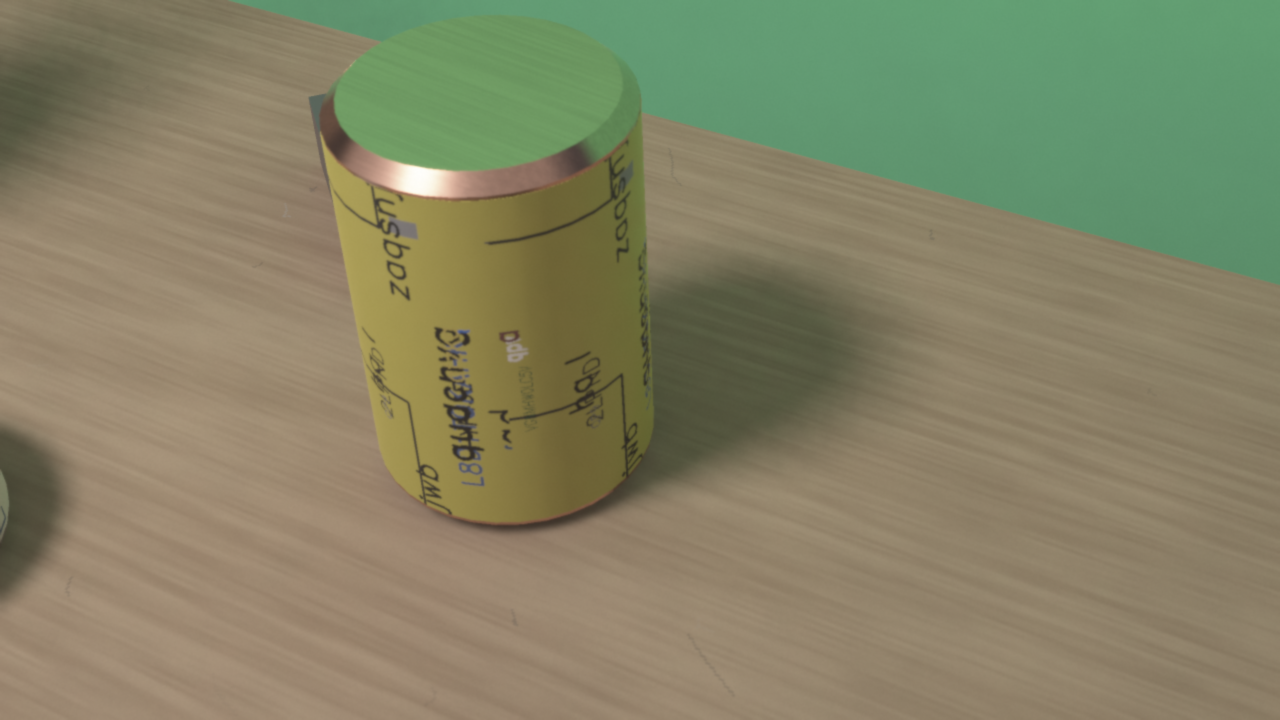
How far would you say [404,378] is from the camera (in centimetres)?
40.6

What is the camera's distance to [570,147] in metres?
0.369

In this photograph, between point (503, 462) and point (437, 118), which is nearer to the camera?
point (437, 118)

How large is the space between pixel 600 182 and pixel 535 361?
0.047 meters

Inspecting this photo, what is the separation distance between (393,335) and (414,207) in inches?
1.68

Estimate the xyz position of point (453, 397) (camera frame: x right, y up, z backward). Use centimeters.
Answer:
(-4.4, -0.9, -40.3)

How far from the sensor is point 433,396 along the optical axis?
1.328 feet

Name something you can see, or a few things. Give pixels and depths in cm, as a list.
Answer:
- can (497,262): 37.5 cm

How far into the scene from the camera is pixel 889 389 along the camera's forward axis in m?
0.469

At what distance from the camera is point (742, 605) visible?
0.413 m

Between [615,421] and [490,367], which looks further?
[615,421]

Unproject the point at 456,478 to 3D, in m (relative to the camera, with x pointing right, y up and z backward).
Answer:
(-0.046, -0.029, -0.422)

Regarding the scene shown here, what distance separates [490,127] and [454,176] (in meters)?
0.019

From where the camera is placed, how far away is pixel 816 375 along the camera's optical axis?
47.4 centimetres

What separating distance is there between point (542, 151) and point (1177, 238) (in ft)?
1.074

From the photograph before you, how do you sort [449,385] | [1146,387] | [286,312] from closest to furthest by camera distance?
[449,385] → [1146,387] → [286,312]

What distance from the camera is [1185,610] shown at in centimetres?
40.7

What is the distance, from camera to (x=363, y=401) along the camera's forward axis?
1.551 feet
